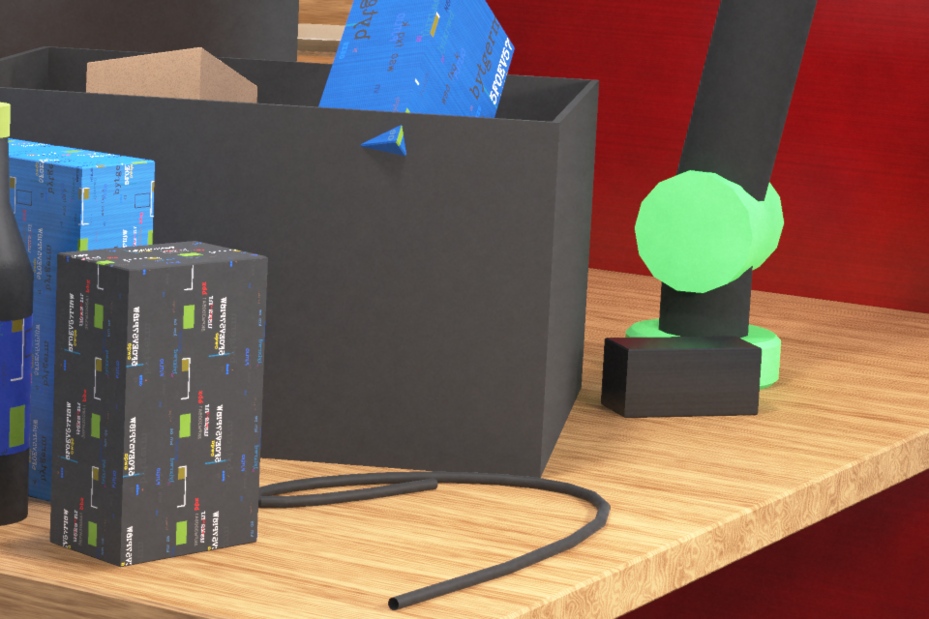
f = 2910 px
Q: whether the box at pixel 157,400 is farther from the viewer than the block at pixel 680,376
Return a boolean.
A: false
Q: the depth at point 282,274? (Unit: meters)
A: about 1.78 meters
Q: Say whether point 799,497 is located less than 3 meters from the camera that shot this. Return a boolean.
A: true
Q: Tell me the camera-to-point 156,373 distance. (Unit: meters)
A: about 1.53 meters
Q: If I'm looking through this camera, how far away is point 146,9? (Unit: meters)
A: about 2.55 meters
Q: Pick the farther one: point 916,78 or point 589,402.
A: point 916,78
